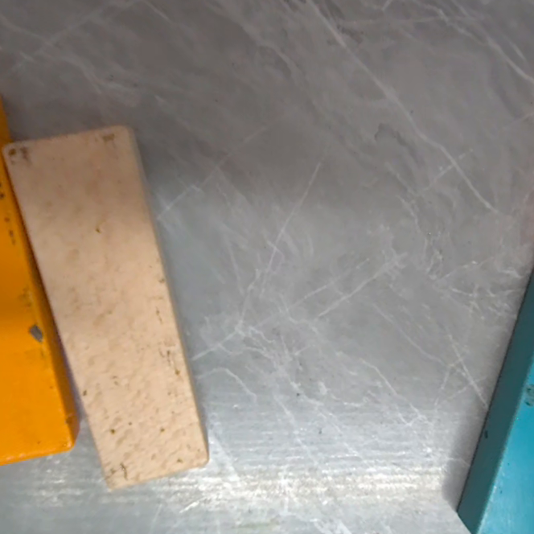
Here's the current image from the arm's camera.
Input: Estimate how far from the lens the plain tan block seen at x=76, y=175 is. Roughly is fine.
Output: 131 millimeters.
Input: What's the end-to-end length of the plain tan block seen at x=76, y=175? Roughly is fine.
Output: 88 millimeters.
Input: I'm wondering whether the plain tan block seen at x=76, y=175 is less wide than 58 millimeters.
Output: Yes.
